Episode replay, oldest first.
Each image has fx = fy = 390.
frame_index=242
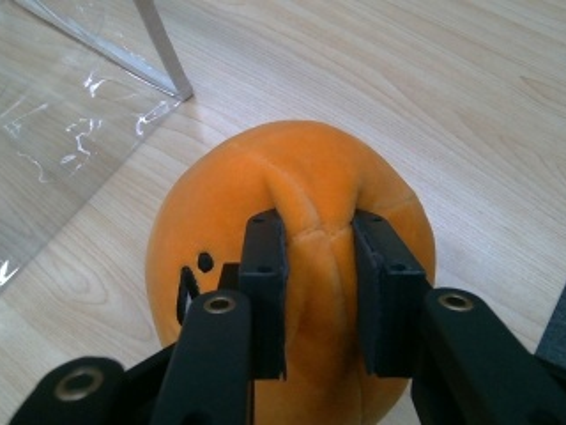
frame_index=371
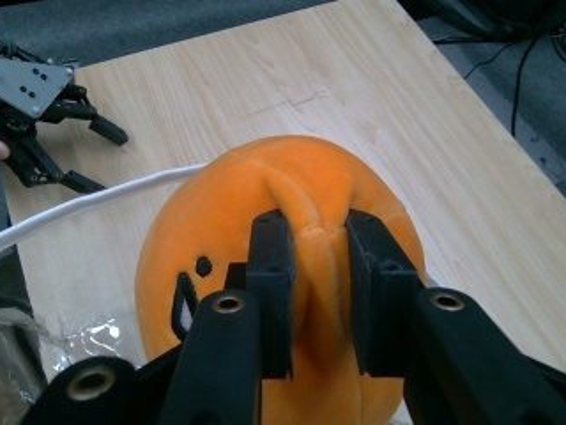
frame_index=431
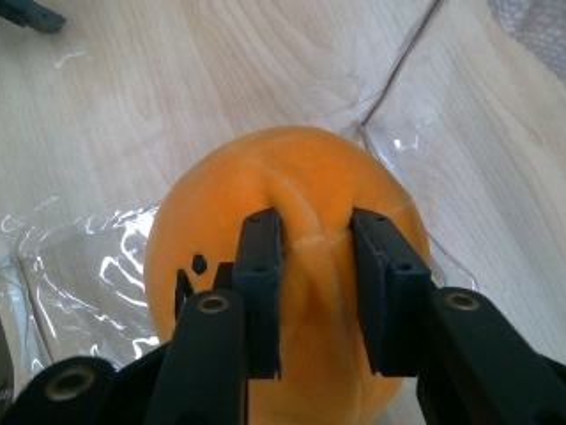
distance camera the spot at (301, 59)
25.6 cm.
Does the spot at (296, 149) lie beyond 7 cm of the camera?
Yes.
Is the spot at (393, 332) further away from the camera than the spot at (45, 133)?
No.
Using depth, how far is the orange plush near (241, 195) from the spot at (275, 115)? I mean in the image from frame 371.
39.6 cm.
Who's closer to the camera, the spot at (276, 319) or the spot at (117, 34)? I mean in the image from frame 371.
The spot at (276, 319).
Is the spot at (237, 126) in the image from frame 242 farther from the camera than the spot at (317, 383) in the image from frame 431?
Yes.
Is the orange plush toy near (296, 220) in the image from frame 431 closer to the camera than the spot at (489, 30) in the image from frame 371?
Yes.
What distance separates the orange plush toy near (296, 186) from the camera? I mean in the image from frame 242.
9.5 cm.
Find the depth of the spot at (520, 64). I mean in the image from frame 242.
28.2 cm.
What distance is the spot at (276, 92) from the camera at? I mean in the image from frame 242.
27.8 cm.
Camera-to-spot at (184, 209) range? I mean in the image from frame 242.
12.4 cm.
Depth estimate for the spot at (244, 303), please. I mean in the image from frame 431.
7.5 cm.
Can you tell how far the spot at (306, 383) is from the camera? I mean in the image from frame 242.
9.1 cm.
